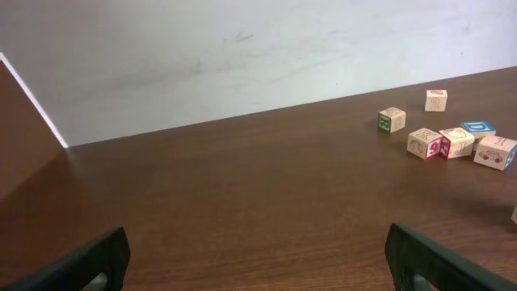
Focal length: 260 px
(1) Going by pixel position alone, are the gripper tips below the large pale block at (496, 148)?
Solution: yes
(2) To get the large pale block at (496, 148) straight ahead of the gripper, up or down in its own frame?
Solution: down
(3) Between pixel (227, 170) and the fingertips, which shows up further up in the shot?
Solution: pixel (227, 170)
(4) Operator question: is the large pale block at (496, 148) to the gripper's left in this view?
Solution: no
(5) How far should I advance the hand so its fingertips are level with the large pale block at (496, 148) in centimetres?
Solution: 21.1 cm
